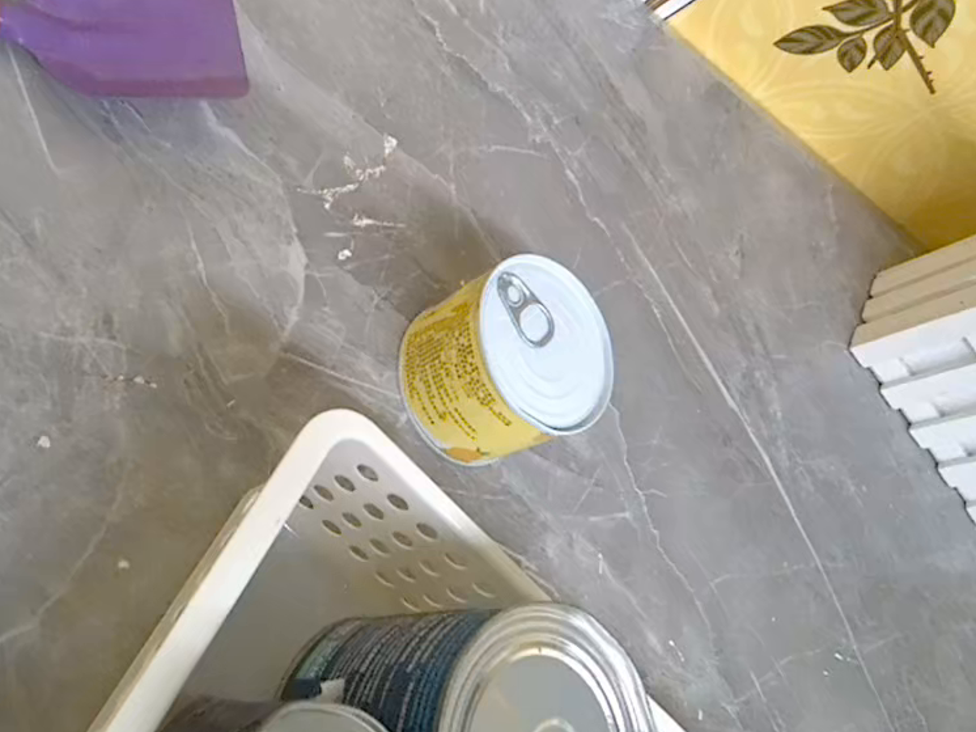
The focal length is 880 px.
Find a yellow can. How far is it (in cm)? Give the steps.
Pixel: (504, 366)
Edges: (403, 390), (605, 325)
Apparent size = √((605 − 403)² + (390 − 325)²) = 212 px
True size ≈ 9.3 cm
Distance from the camera = focal length × true size ÷ apparent size = 880 × 9.3 ÷ 212 = 38.6 cm
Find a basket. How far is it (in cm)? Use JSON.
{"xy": [347, 540], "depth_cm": 34.0}
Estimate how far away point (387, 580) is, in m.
0.350
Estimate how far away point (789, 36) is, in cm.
62.9
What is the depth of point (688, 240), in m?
0.554
